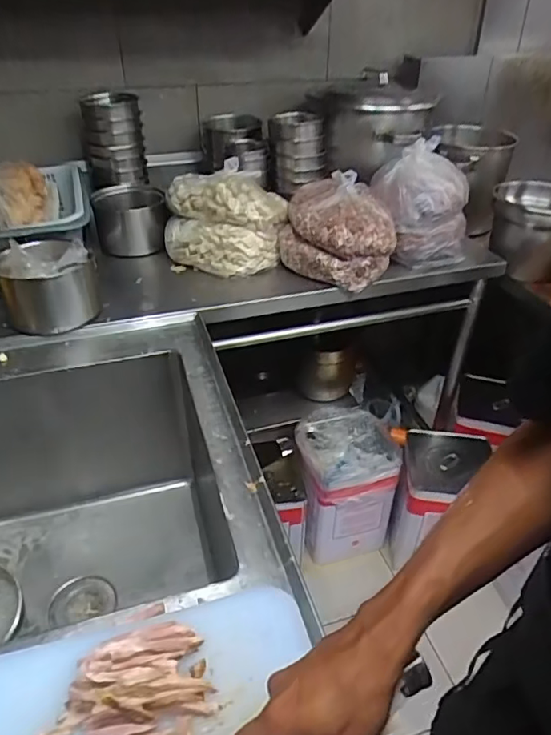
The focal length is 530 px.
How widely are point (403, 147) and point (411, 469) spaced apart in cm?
85.5

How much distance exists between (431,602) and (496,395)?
144.9 centimetres

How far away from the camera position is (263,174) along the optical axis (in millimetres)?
1346

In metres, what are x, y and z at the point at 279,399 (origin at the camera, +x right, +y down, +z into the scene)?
(0.014, 0.103, 1.734)

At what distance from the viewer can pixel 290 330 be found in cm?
128.1

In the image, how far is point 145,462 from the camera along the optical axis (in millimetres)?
1193

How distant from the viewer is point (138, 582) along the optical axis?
40.48 inches

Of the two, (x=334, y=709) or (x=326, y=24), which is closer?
(x=334, y=709)

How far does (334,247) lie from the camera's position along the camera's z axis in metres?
1.18

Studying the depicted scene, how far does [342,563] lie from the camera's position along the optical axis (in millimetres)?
1650

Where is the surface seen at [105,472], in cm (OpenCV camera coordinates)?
(-37.6, 23.3, 117.2)

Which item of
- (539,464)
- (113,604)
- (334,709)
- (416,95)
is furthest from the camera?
(416,95)

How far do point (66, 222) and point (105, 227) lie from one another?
0.25 m

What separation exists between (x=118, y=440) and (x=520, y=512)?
2.999ft

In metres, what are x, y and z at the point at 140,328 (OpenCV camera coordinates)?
(-0.280, -0.081, 1.100)

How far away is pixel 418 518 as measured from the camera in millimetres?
1415

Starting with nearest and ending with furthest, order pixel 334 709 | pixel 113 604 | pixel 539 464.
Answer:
1. pixel 334 709
2. pixel 539 464
3. pixel 113 604

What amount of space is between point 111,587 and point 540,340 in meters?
1.42

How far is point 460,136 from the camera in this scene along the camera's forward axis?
5.177 ft

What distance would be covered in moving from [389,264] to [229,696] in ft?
3.20

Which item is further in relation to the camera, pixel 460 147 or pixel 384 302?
pixel 460 147

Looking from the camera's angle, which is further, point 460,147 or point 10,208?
point 460,147

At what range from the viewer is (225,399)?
0.92 m
